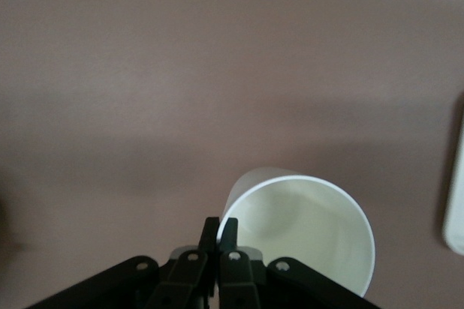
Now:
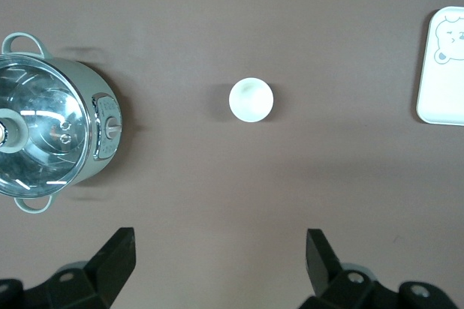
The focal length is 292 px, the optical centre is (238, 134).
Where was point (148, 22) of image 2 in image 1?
[30, 87]
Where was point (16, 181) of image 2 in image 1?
out of view
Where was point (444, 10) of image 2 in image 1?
out of view
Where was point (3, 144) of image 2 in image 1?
out of view
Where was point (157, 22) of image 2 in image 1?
[45, 89]
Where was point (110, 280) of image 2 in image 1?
on the gripper
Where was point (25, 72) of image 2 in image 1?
out of view
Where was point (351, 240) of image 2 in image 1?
out of view
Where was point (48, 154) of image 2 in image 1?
out of view
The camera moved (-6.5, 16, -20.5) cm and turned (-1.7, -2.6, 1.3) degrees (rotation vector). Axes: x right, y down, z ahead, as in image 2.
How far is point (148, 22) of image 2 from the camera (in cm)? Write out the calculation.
In image 1: (30, 87)
Lens distortion: small
Without the rotation = (30, 87) rotated by (1.7, 2.6, -1.3) degrees = (47, 84)
Disparity in x = 47 - 148 = -101 px
Pixels from centre = 47 - 238 = -191 px
Depth = (focal length * move right - pixels from centre * move ahead) / disparity = (292 * (-6.5) - (-191) * (-20.5)) / (-101) = (-1898 - 3915.5) / (-101) = -5813.5 / (-101) = 57.6 cm
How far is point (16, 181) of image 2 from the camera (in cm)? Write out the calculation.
In image 1: out of view, so can't triangulate
Depth: about 50.6 cm
